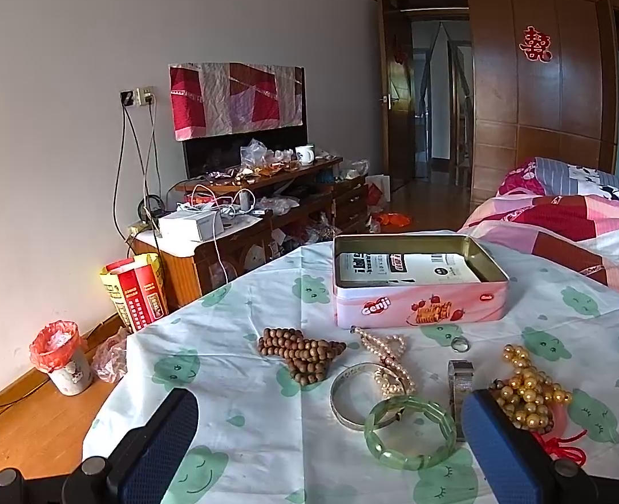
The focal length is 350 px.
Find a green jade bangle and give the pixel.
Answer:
(409,432)

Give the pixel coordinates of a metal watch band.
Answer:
(460, 378)

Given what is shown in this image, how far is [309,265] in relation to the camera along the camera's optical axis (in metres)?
0.490

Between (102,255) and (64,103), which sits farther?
(102,255)

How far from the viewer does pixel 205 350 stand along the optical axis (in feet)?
1.063

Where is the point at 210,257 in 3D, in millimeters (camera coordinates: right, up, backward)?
(-365, -15, -1267)

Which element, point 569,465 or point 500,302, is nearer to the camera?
point 569,465

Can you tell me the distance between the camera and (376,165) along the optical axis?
3230mm

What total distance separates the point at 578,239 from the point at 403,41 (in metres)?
3.397

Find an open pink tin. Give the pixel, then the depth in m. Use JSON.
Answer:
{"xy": [419, 301], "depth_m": 0.344}

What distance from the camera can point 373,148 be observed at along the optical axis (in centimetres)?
312.3

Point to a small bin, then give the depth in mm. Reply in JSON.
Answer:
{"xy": [60, 358], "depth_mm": 971}

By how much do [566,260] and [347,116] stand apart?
7.916ft

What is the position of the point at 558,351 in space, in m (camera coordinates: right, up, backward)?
(0.251, -0.093, -0.279)

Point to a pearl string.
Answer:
(389, 361)

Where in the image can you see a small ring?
(460, 342)

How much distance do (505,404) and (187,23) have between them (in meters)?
1.921

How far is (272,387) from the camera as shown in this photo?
28.2 cm

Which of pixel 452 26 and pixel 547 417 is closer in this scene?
pixel 547 417

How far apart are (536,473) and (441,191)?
3.804 meters

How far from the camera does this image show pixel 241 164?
1.719 meters

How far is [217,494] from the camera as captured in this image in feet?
0.584

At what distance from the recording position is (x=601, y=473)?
143mm
